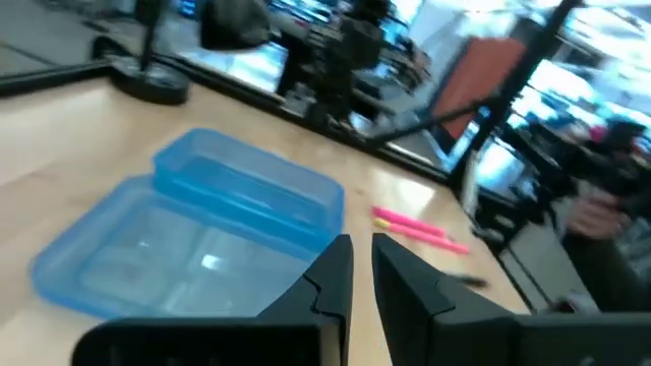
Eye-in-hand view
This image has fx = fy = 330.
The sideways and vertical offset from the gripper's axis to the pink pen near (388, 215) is 9cm right and 17cm down.
